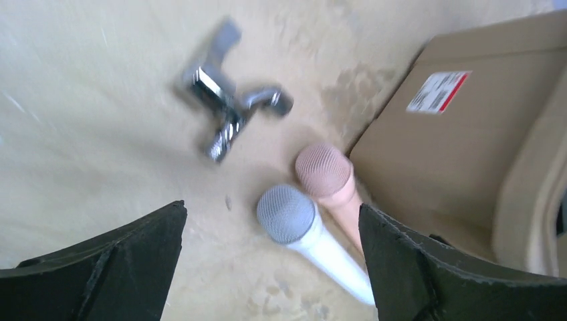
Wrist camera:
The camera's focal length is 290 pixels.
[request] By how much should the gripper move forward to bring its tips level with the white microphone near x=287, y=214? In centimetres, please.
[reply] 4.2
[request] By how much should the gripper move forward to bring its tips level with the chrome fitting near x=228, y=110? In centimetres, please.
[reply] 7.9
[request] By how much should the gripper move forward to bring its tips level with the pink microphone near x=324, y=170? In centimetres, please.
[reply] 7.5
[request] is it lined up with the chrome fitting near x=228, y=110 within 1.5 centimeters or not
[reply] no
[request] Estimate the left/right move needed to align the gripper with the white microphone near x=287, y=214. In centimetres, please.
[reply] right: 0.8
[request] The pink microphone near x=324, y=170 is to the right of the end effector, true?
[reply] yes
